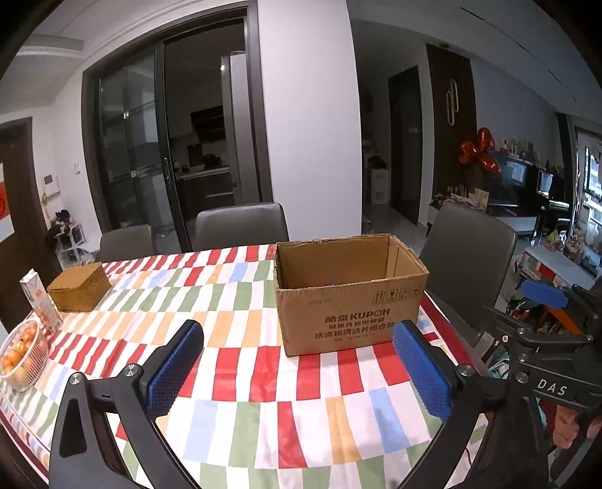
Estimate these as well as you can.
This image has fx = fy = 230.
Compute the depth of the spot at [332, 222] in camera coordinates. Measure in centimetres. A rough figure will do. 154 centimetres.
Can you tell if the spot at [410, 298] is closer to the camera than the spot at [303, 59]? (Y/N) Y.
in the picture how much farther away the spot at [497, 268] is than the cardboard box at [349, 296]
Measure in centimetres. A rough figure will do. 22 centimetres.
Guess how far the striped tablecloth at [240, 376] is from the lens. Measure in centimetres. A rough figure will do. 33 centimetres.
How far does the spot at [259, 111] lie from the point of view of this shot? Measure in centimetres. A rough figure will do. 118 centimetres.
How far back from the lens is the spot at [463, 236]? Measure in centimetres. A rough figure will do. 66 centimetres.
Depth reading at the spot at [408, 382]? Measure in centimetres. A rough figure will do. 29 centimetres.
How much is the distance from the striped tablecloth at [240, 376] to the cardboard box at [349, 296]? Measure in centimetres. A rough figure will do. 22 centimetres.
